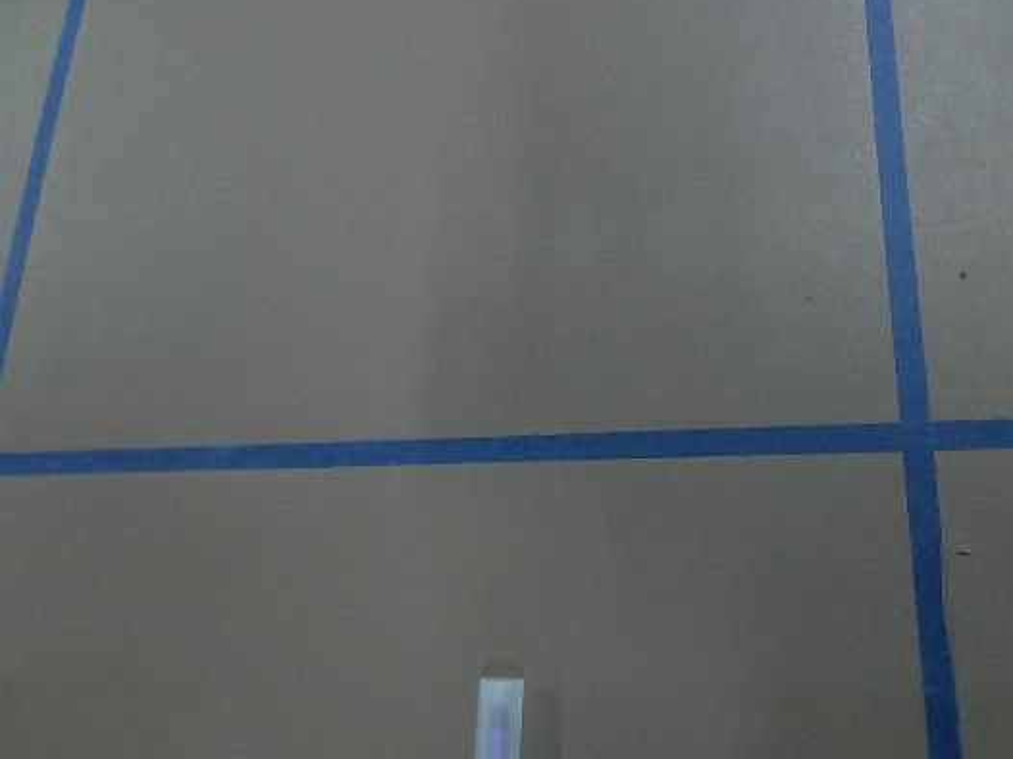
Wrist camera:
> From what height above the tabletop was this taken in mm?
321
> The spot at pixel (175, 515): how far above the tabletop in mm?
0
